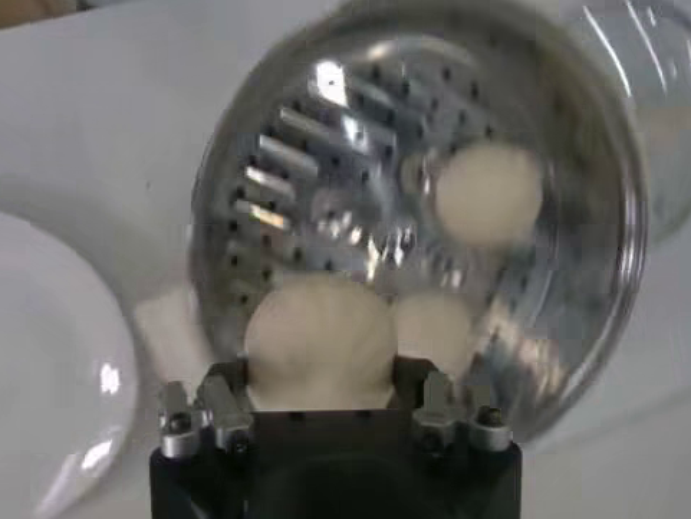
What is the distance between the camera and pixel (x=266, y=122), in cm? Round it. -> 32 cm.
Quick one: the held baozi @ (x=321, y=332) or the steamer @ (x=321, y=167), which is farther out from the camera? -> The steamer.
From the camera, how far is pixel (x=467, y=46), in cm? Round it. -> 34 cm.
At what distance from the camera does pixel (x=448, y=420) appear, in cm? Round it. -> 16 cm.
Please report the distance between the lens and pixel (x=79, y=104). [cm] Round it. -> 42 cm.
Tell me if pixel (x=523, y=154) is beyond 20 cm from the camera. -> Yes.
